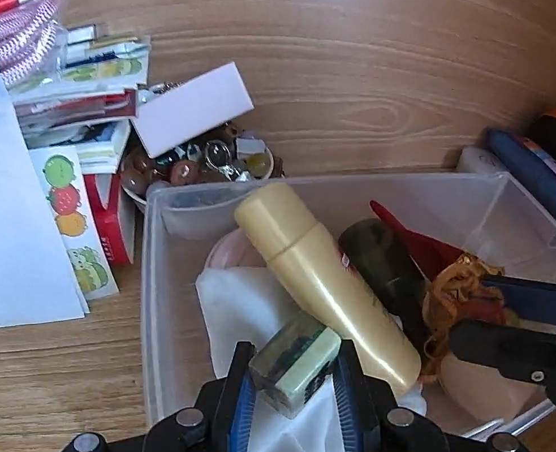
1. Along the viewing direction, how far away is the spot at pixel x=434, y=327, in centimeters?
15.8
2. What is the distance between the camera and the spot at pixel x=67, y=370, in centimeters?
16.4
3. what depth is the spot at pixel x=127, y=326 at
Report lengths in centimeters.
19.3
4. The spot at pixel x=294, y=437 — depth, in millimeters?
114
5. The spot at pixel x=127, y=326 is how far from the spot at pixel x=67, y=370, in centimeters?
4.9
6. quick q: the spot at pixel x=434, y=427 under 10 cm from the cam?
Yes.
